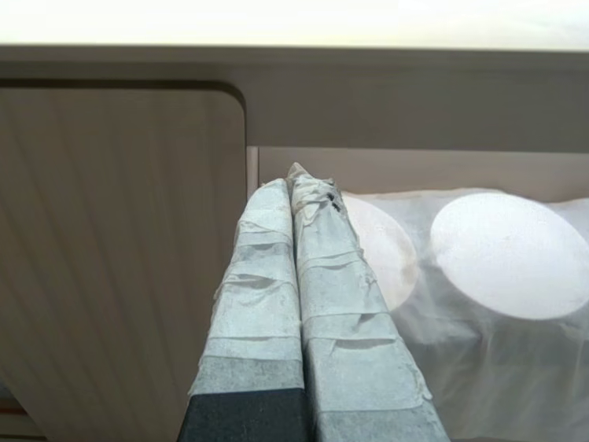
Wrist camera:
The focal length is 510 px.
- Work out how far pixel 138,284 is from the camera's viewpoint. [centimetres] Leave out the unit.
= 57.2
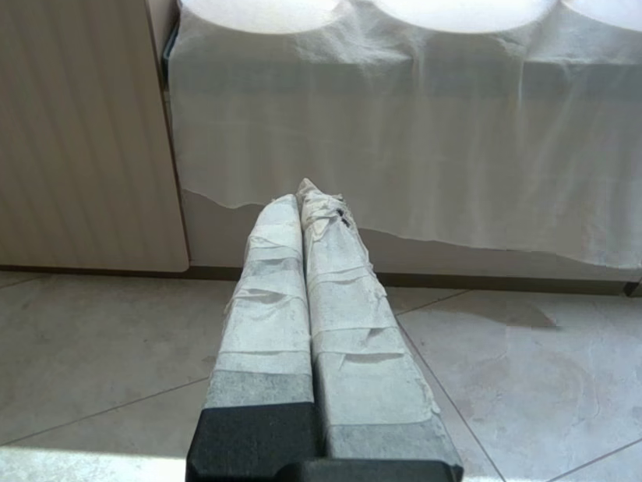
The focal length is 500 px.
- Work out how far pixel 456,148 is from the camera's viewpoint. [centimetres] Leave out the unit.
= 71.0
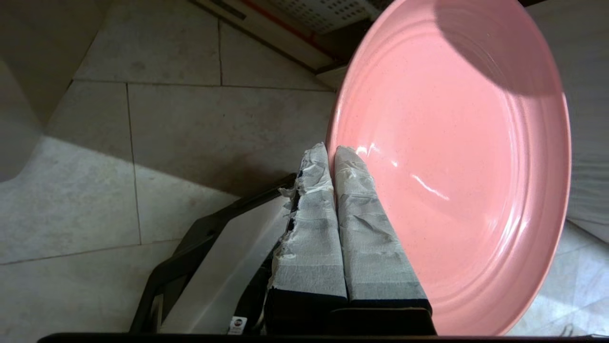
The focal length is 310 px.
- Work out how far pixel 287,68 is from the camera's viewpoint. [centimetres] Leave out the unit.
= 70.8
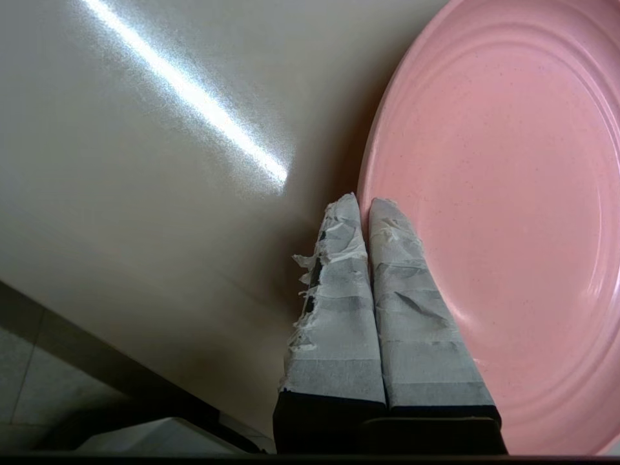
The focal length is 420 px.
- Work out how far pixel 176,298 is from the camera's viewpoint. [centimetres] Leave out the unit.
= 12.5
